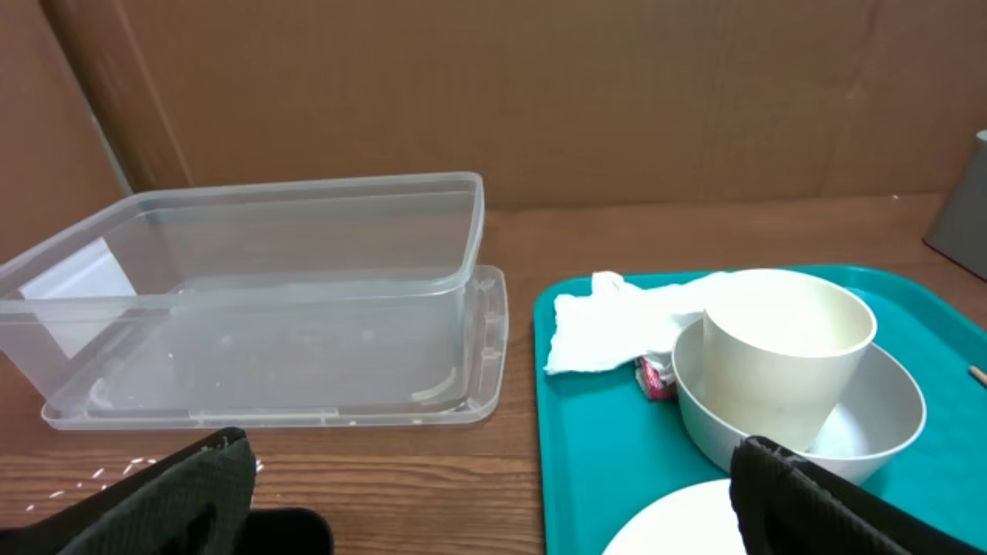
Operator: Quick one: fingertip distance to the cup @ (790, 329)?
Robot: About 23.3 centimetres
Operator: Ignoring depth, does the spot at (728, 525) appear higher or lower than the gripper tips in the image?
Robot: Lower
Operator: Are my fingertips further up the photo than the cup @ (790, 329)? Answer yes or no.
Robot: No
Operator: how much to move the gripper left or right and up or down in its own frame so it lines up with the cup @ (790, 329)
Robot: Right by 15.7 centimetres, down by 6.9 centimetres
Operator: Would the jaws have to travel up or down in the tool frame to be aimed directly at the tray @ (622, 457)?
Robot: Down
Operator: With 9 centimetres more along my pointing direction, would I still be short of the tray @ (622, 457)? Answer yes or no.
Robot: Yes
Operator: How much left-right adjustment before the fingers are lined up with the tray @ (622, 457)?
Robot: Right by 7.3 centimetres
